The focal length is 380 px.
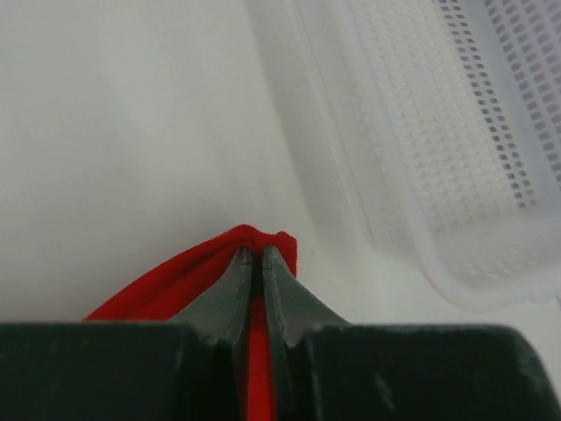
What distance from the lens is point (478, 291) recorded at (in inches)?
8.20

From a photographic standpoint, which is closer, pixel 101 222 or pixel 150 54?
pixel 101 222

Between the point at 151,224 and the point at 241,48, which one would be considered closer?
the point at 151,224

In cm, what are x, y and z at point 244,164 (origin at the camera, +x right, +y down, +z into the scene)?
(-2.8, -3.6, 29.9)

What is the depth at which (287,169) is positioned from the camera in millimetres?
308

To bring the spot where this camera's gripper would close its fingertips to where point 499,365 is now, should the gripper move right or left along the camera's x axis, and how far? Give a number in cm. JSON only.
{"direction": "right", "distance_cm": 2.7}

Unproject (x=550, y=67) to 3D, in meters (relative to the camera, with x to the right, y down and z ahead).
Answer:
(0.243, -0.130, 0.352)

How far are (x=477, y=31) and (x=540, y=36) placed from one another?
5.8 cm

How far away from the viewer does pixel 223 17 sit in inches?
12.76

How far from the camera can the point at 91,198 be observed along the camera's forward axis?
0.262 meters

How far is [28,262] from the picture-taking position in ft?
0.795

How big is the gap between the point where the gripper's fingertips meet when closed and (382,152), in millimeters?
106

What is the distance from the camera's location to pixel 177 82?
300 mm

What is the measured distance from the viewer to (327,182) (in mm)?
314

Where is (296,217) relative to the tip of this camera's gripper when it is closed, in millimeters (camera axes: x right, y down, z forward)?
(21, -12, 151)

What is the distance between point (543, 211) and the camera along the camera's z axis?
35.3 cm

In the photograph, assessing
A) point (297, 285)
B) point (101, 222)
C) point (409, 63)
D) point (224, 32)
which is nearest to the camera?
point (297, 285)

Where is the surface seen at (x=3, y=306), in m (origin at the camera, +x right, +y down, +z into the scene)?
(-0.179, 0.062, 0.233)

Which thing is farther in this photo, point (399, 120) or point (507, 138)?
point (507, 138)

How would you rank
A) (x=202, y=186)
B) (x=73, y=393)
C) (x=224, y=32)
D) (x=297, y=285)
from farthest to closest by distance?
1. (x=224, y=32)
2. (x=202, y=186)
3. (x=297, y=285)
4. (x=73, y=393)

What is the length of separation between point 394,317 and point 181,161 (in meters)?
0.206

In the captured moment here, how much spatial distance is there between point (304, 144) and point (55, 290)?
0.214 meters

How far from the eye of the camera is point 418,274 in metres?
0.317

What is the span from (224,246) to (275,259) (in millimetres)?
36

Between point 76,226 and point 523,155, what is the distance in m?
0.397

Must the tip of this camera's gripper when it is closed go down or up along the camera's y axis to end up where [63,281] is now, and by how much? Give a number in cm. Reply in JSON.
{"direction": "down", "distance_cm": 3.0}

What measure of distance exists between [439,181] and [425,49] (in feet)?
0.442
